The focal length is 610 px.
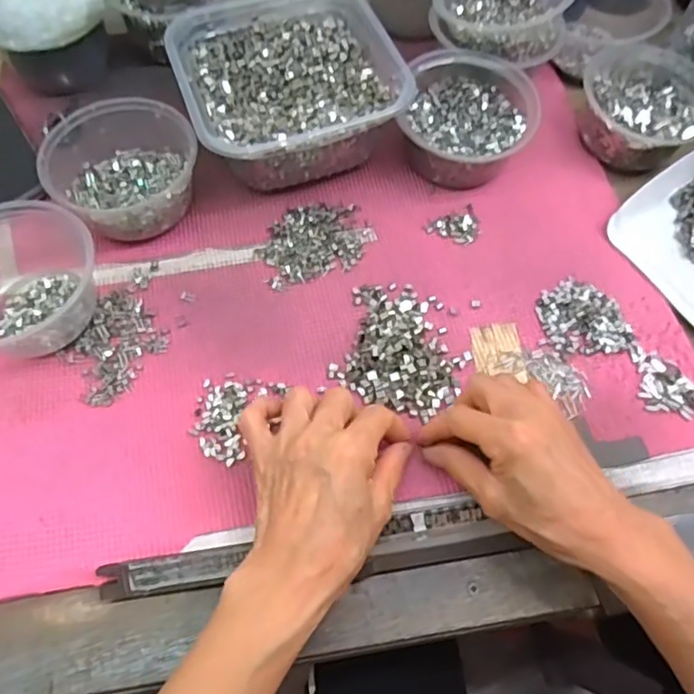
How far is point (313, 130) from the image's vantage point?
1.526 feet

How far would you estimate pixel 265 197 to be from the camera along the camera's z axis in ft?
1.667

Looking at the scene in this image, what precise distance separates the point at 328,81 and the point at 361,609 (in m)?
0.423

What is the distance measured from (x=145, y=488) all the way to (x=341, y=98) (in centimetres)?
35.0

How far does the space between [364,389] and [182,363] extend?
0.132 m

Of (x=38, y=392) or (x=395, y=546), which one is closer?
(x=395, y=546)

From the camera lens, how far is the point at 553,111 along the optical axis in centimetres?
55.2

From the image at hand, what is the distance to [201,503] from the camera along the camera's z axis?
1.276 ft

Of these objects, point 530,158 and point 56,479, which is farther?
point 530,158

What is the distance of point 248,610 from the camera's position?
29.5 cm

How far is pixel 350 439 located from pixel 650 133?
14.70 inches

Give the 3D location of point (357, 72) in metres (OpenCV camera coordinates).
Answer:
(0.009, -0.237, 0.524)

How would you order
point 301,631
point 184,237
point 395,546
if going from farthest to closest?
point 184,237 > point 395,546 > point 301,631

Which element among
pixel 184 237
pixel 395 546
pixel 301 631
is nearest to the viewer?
pixel 301 631

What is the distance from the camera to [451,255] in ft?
1.583

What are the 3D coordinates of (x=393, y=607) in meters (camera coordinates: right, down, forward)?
(0.028, 0.158, 0.368)

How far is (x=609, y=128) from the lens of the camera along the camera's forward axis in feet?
1.630

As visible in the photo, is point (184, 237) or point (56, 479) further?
point (184, 237)

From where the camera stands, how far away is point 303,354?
0.440 meters

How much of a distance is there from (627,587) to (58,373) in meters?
0.380

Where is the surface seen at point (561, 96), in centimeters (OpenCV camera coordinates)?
(20.1, -23.6, 57.0)

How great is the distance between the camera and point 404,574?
0.379m

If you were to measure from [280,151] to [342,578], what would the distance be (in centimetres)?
30.7
